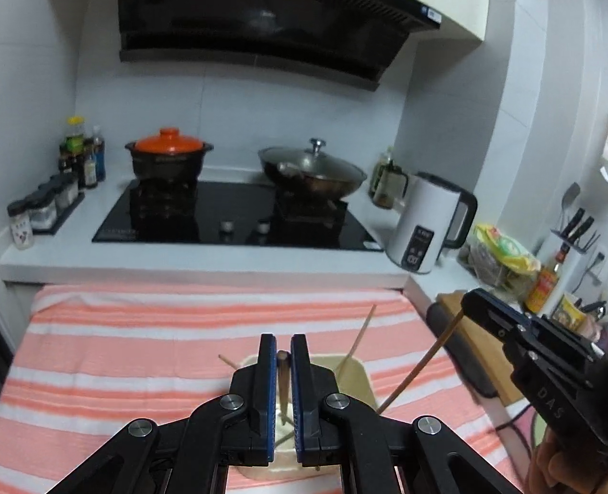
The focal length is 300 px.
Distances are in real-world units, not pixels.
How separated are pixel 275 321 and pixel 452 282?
510 mm

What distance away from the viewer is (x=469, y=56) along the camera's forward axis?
2.357 ft

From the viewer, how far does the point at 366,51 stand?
805 millimetres

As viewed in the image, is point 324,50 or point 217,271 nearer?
point 217,271

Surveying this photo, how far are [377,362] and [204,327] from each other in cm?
33.5

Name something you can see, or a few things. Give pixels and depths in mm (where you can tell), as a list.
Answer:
- striped tablecloth [130, 349]: 416 mm
- stove [230, 219]

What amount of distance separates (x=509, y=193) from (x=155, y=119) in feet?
4.087

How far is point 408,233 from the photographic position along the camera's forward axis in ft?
2.362

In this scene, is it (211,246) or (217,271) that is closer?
(217,271)

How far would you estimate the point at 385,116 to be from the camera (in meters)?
1.103

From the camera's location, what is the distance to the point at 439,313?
2.003 feet

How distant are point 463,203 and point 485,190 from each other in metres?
0.194

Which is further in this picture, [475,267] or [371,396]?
[475,267]

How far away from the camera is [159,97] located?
0.845 meters

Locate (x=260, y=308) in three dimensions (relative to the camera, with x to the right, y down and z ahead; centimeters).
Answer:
(-8.7, 12.3, 57.5)

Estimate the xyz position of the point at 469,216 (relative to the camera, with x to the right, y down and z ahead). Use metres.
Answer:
(0.438, -0.087, 0.690)

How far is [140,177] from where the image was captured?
690 millimetres

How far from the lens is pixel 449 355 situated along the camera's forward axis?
56.2 centimetres
